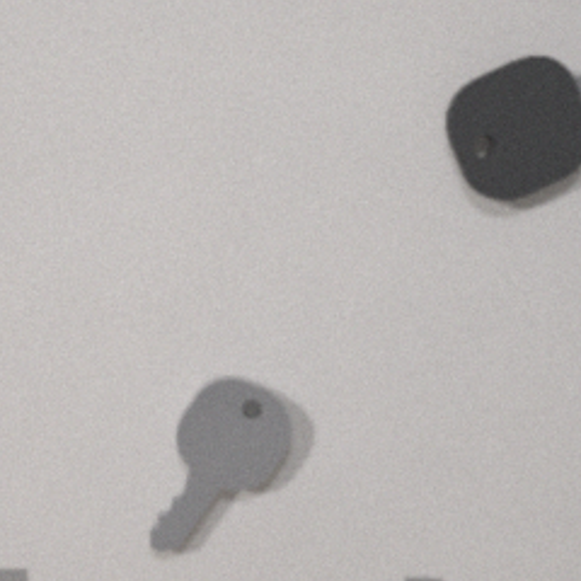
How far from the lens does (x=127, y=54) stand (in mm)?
165

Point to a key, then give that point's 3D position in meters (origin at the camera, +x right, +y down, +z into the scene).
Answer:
[221,451], at (-0.013, 0.031, 0.174)

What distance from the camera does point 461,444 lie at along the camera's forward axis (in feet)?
0.60

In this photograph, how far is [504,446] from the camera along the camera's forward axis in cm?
18.5

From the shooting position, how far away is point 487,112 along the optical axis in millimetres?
172

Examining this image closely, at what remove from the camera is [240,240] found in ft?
0.57
